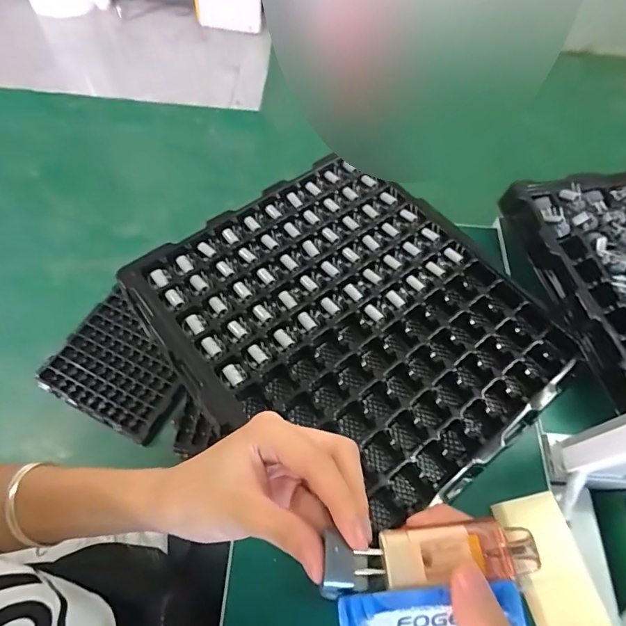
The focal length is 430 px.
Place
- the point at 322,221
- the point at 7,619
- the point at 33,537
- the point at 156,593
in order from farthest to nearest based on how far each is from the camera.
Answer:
the point at 322,221 > the point at 156,593 > the point at 33,537 > the point at 7,619

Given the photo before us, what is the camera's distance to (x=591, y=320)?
448 mm

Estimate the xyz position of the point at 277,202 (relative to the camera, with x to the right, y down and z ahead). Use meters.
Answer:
(-0.045, -0.139, 0.546)

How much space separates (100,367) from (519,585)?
1.156 metres

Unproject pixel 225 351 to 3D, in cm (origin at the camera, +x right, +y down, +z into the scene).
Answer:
(-9.0, 4.0, 44.3)

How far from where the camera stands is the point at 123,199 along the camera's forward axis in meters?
1.700

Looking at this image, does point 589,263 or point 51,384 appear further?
point 51,384

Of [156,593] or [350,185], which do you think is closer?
[156,593]

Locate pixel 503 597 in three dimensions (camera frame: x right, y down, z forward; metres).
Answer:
(0.081, 0.121, 0.183)

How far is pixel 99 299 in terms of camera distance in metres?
1.325

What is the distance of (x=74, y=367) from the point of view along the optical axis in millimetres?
1209

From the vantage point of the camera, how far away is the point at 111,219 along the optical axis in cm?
171.8

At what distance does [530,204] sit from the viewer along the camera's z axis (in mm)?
506

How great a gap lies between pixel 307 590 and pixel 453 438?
192 mm

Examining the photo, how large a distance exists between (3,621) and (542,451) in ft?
1.445

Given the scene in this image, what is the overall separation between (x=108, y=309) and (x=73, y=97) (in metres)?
1.108

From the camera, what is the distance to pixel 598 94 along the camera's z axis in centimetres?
186.5

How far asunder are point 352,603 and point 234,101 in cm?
201.5

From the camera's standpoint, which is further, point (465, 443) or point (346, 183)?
point (346, 183)

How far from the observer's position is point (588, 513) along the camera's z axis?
42.6cm

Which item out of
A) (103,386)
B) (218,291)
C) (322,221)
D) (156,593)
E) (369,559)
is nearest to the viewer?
(369,559)

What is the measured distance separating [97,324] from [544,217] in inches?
47.31

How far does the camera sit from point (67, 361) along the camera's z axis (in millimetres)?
1213
